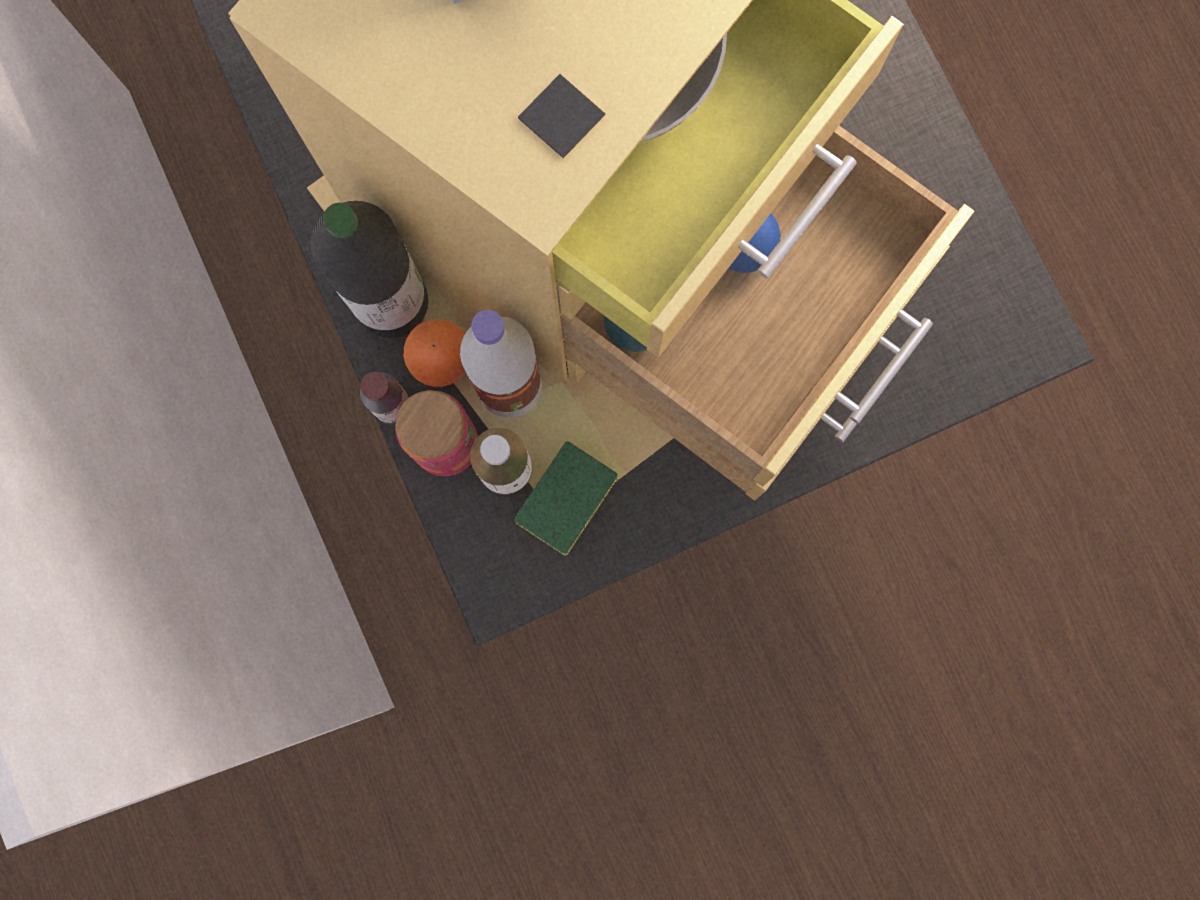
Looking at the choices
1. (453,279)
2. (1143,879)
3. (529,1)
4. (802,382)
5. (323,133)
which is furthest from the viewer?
(1143,879)

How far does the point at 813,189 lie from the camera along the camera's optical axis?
132.4 cm

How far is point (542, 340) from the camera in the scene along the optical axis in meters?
1.355

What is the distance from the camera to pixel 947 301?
1529 mm

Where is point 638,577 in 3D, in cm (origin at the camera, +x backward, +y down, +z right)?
(-240.8, 23.8, 7.2)

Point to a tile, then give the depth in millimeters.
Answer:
(561, 115), 1011 millimeters

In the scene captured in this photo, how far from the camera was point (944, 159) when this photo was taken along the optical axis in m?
1.554

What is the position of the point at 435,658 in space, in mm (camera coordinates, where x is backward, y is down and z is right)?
(-2387, 386, -304)

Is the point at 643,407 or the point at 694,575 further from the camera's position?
the point at 694,575

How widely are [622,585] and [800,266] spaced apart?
119.0 centimetres

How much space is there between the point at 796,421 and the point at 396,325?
50.2 centimetres

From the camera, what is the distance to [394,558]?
241.3cm

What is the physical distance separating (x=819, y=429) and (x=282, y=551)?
935 millimetres

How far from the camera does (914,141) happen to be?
5.109 feet

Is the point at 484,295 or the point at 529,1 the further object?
the point at 484,295

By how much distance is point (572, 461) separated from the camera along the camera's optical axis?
1.468 metres

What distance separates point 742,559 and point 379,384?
1.176 m

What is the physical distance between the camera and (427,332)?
57.15 inches
